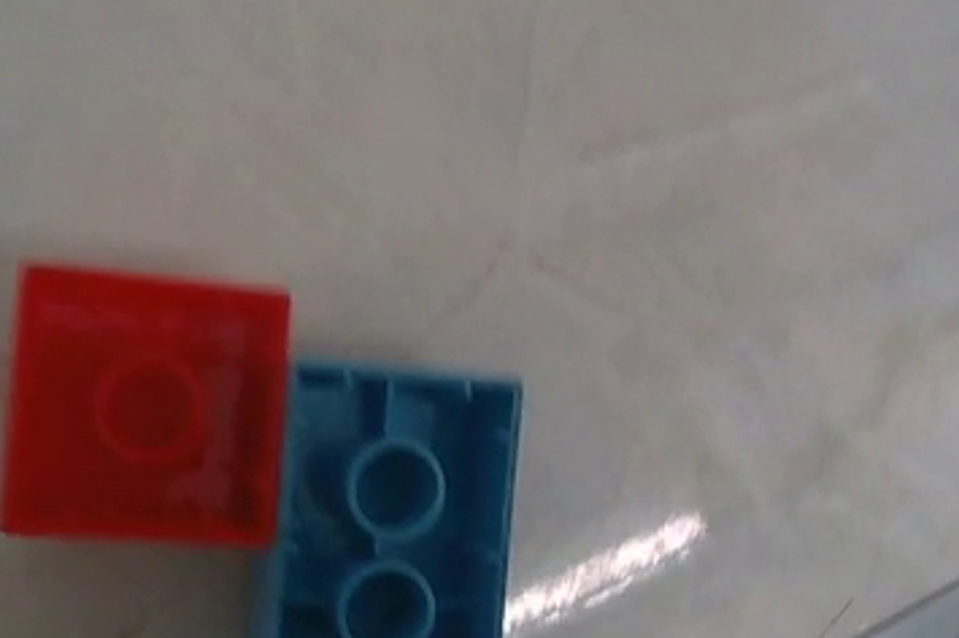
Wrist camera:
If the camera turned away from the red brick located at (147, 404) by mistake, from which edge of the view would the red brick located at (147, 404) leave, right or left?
Left.
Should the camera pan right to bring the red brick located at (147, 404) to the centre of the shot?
No.
